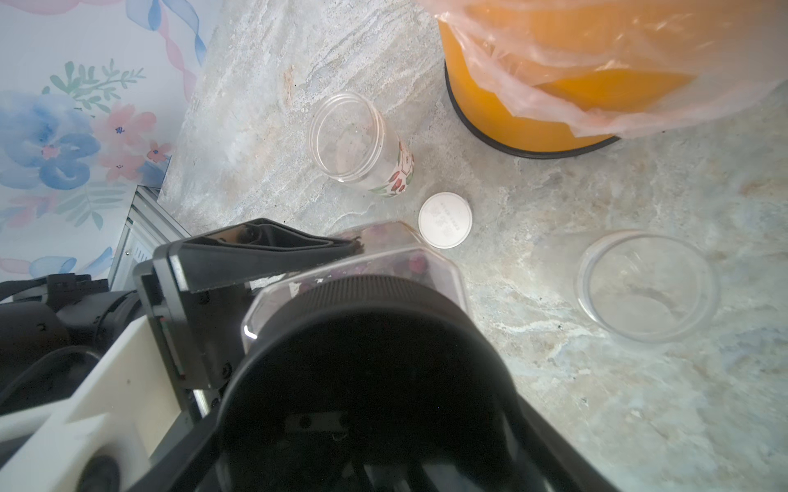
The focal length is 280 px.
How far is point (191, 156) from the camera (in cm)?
49.7
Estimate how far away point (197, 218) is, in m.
0.495
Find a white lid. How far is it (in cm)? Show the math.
Pixel: (444, 216)
Endpoints: (445, 192), (445, 248)
Size in the image = 248 - 192 = 56 px
Physical size ≈ 6.4 cm
Distance from the camera = focal length * physical size / size in the image = 280 * 6.4 / 56 = 32.0 cm
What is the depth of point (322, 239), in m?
0.145
